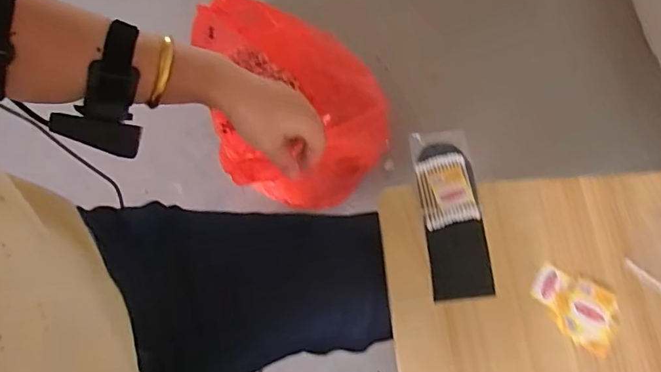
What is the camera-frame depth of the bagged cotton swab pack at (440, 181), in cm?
54.1
